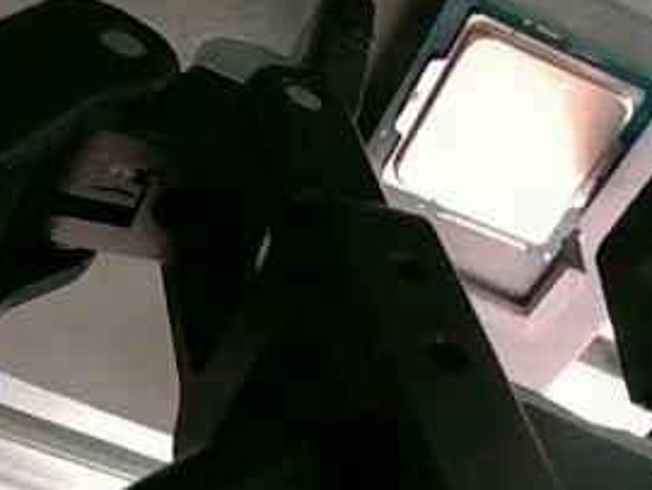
Question: How far back from the lens is point (30, 409) (inches)?
Answer: The depth is 8.6 in.

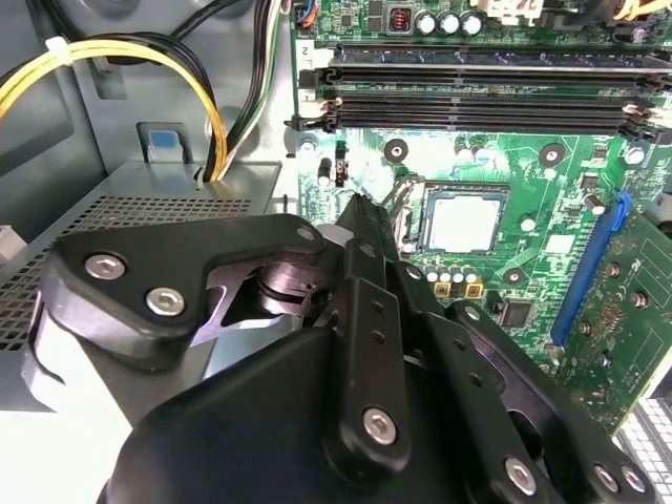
Question: How far back from the lens is point (281, 228) (inches)?
Answer: The depth is 4.3 in.

